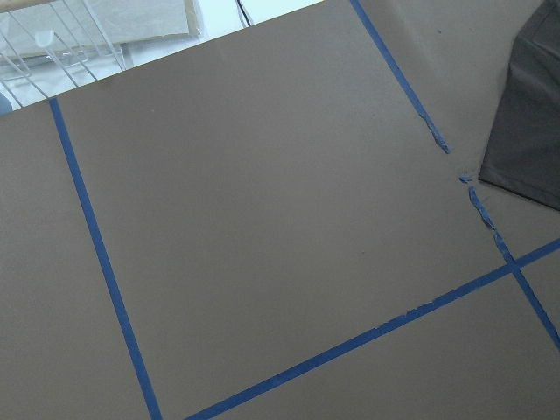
<question>How far from the camera would you say the spot at pixel [41, 184] is in cm? No need to be exact. Leave out the unit.</question>
<answer>46</answer>
<question>What's the camera's distance to the spot at pixel [409, 61] in cm? No need to be exact. Leave out the unit.</question>
<answer>52</answer>
<question>How far is the spot at pixel [275, 56] from where the picture was taken in cm? No need to be exact. Leave out the unit.</question>
<answer>51</answer>
<question>Please report the distance between the lens and the spot at pixel [59, 234]. Use cm. No need to be exact. Leave out the unit.</question>
<answer>45</answer>
<question>From the viewpoint of this shot, is the spot at pixel [3, 268] under 20 centimeters away?</question>
<answer>Nope</answer>
<question>Is the separation between the spot at pixel [418, 344] and the camera under 30 centimeters?</question>
<answer>Nope</answer>
<question>I'm wondering how far the spot at pixel [409, 61] is from the spot at pixel [3, 268]. Use cm. No need to be exact. Leave out the unit.</question>
<answer>53</answer>
